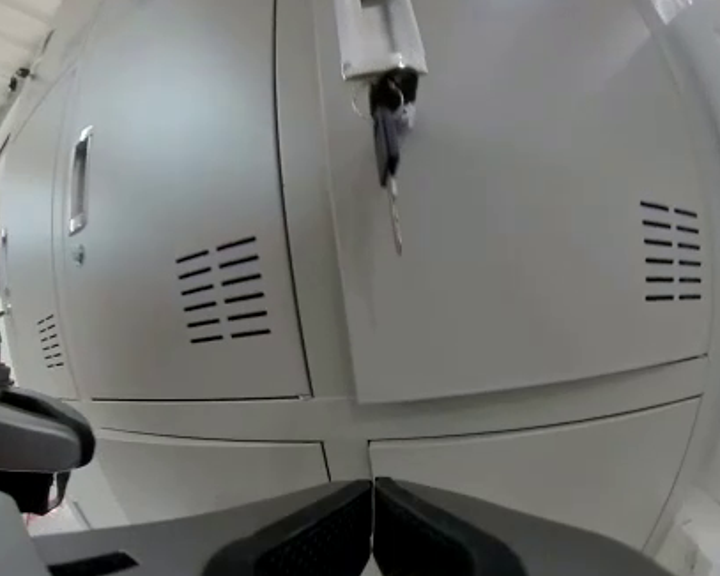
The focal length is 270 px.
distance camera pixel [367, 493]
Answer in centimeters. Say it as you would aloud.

Eight centimetres.

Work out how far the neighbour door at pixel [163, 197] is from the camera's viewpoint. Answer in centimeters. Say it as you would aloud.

Seventeen centimetres.

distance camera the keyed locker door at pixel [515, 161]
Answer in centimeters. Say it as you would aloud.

Twelve centimetres.

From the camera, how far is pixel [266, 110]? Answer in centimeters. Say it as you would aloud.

Fifteen centimetres.

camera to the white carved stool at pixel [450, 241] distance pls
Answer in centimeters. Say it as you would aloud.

Not in view.

